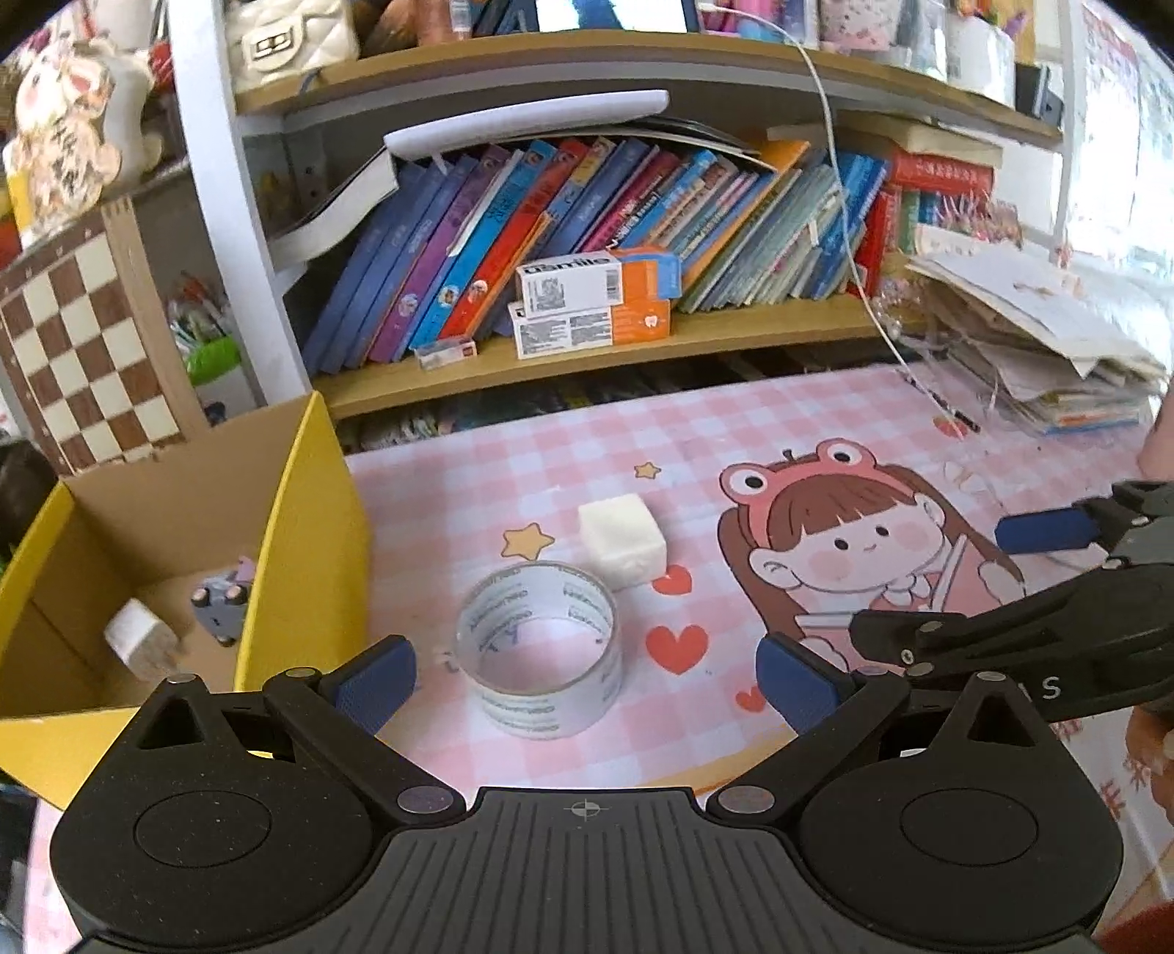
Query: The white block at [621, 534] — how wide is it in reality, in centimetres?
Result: Roughly 4.4 cm.
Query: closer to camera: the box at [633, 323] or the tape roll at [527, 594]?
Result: The tape roll.
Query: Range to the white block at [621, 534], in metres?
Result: Roughly 0.320 m.
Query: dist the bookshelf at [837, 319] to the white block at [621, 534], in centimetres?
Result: Roughly 39.9 cm.
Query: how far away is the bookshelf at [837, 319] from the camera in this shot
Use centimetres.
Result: Roughly 53.2 cm.
